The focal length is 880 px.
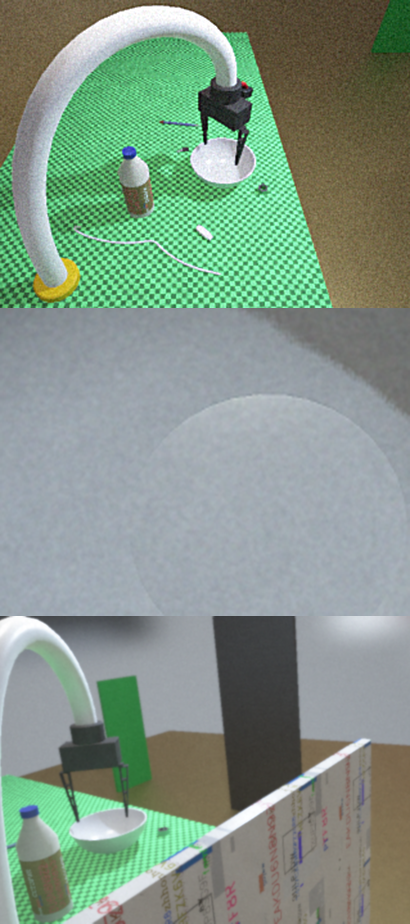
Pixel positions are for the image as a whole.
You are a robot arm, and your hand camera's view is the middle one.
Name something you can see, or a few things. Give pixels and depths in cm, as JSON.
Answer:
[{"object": "bowl", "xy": [282, 486], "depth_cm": 22.7}]

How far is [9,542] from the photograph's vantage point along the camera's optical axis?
21.7 cm

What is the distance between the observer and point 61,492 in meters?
0.22

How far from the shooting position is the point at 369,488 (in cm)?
22.6

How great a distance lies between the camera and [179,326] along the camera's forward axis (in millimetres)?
208

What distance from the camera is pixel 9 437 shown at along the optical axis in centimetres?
20.6

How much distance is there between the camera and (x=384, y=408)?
0.22 meters

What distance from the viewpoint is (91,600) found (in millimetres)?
233

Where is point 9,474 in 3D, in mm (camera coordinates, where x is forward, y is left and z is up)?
(211, 47, -3)

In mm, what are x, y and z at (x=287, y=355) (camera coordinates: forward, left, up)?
(216, -20, 27)

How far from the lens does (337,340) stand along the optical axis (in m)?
0.21
